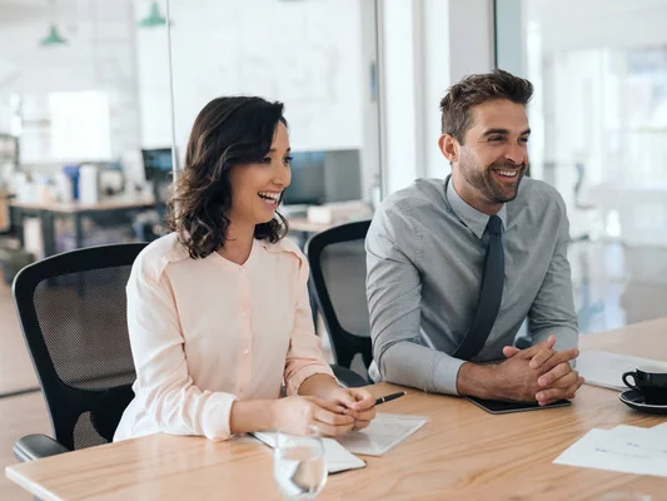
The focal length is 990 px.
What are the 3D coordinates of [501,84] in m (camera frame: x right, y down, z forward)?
(0.41, -0.41, 2.44)

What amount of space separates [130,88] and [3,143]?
1.90ft

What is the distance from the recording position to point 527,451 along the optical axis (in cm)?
168

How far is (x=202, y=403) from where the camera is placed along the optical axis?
5.87 feet

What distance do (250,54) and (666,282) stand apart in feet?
6.60

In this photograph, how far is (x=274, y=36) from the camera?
4.44m

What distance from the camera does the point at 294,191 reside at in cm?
458

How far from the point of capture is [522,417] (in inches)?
74.4

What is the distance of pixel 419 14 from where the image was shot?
12.6 ft

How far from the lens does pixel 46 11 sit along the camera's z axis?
4117 mm

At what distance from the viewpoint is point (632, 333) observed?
2677mm

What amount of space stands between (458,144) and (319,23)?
225cm

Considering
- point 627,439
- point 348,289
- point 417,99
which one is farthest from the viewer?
point 417,99

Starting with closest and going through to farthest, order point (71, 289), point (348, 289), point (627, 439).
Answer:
point (627, 439), point (71, 289), point (348, 289)

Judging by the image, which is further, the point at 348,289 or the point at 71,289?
the point at 348,289

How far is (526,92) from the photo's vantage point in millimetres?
2464

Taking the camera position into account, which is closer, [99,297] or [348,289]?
[99,297]

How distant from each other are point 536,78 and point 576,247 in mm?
733

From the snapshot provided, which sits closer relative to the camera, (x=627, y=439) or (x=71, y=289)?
(x=627, y=439)

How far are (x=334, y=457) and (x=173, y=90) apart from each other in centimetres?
283

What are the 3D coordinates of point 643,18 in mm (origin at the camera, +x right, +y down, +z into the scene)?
(1210, -905, 3870)

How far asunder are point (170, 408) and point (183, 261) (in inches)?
11.6

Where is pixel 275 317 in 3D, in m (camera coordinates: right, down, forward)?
(-0.12, 0.14, 2.05)
